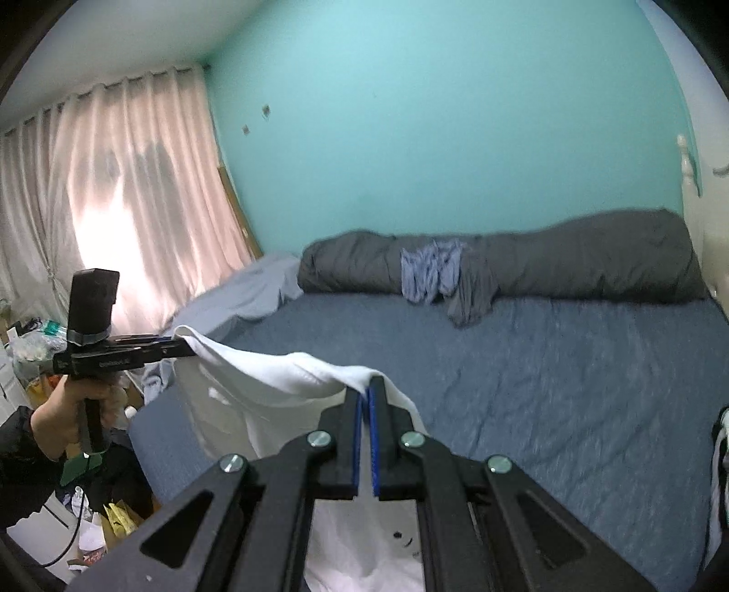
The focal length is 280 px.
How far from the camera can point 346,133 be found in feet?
4.05

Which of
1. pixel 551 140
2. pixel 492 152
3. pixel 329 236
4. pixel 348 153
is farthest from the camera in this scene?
pixel 329 236

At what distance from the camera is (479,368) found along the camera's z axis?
66.9cm

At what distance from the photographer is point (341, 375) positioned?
0.421ft

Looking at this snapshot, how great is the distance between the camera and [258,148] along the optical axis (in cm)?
157.4

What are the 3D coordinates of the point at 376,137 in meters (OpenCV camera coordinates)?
(0.057, -0.863, 1.173)

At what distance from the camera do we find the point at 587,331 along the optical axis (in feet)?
2.02

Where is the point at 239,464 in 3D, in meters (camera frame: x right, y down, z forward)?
(-0.037, 0.044, 0.067)

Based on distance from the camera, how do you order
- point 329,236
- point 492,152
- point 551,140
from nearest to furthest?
point 551,140 → point 492,152 → point 329,236

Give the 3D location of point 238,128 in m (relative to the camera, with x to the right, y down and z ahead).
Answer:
(-0.918, -1.354, 1.558)

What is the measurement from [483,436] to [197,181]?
87.44 inches

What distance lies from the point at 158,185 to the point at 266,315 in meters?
1.26

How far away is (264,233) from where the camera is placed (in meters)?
1.99

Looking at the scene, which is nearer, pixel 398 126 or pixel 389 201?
pixel 398 126

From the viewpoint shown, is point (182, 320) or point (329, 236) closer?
point (182, 320)

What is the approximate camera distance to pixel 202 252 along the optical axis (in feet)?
5.80

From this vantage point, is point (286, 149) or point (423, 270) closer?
point (423, 270)

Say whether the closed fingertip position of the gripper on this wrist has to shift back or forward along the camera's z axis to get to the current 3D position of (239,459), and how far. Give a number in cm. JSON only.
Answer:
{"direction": "back", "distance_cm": 6.0}

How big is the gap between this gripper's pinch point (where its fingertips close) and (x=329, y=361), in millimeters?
782

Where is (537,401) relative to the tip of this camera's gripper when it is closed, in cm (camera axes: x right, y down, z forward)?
(37.6, 15.6, 37.7)

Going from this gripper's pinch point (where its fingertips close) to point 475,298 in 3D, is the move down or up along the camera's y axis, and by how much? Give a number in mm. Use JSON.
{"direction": "up", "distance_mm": 89}

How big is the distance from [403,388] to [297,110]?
1.57 meters

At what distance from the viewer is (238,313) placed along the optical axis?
1249 millimetres

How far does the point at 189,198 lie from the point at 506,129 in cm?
198.1

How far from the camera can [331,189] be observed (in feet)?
4.84

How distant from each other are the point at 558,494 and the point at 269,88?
7.164 feet

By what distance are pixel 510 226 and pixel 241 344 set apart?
1293 mm
